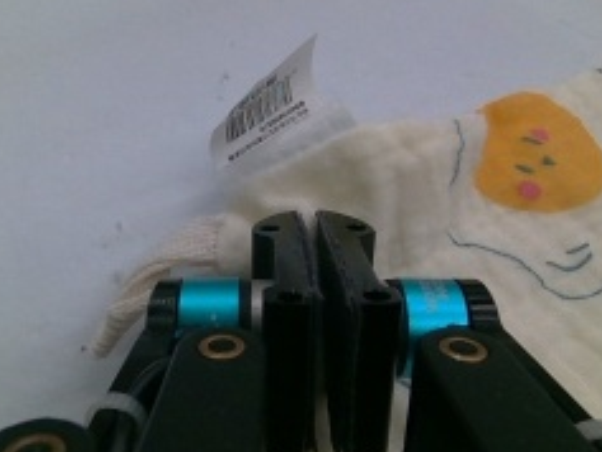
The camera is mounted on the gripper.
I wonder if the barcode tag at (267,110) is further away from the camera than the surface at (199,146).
No
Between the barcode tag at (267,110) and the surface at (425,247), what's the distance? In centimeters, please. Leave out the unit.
4.0
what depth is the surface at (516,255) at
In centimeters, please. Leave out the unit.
12.7
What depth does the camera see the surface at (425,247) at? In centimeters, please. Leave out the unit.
10.6
